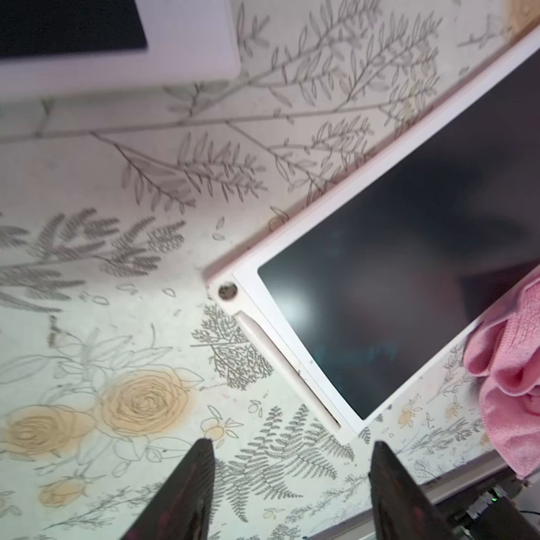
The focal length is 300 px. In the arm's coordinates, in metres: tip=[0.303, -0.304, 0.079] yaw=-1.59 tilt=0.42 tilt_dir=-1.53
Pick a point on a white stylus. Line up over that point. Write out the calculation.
White stylus: at (250, 327)
Going straight down, the gripper lands at: (246, 335)
Offset right in the image ≈ 0.003 m
Offset up in the image ≈ 0.004 m
Image right, in the arm's axes = (cos(yaw), sin(yaw)) = (cos(-1.59), sin(-1.59)) = (-0.019, -1.000)
Image up, in the arm's axes = (-sin(yaw), cos(yaw)) = (1.000, -0.019)
Move = offset right × image right + offset up × image up = 0.003 × (-0.019, -1.000) + 0.004 × (1.000, -0.019) = (0.004, -0.003) m
Goal = tip + move = (0.303, -0.304) + (0.004, -0.003) = (0.307, -0.307) m
Distance to move = √(0.004² + (-0.003)²) = 0.005 m
Lined up to begin with (within 0.02 m)? 0.005 < 0.02, so yes
